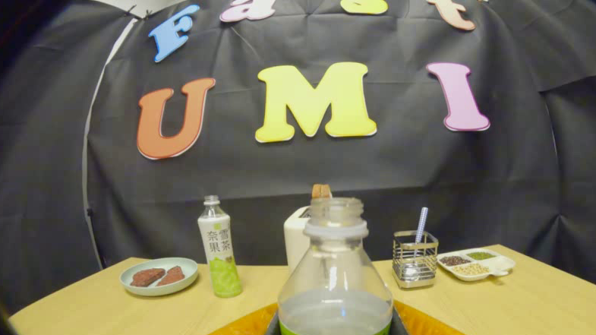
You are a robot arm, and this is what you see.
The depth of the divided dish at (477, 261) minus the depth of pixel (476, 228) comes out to -18.3 centimetres.
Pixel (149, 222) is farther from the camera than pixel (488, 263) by 31.7 centimetres.
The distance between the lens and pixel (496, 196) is 57.1 centimetres.
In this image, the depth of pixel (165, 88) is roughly 75.7 centimetres.
